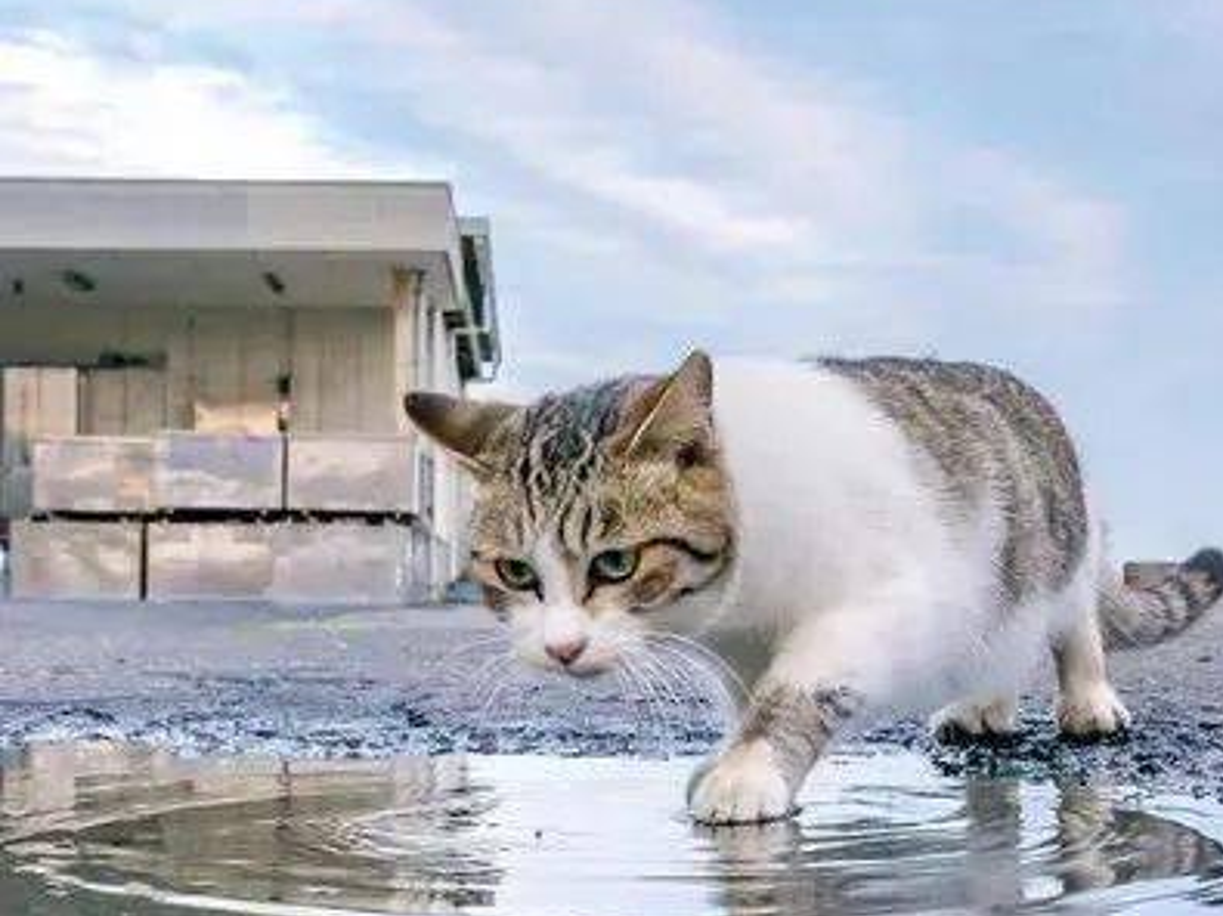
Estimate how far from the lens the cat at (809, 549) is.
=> It's about 133cm away.
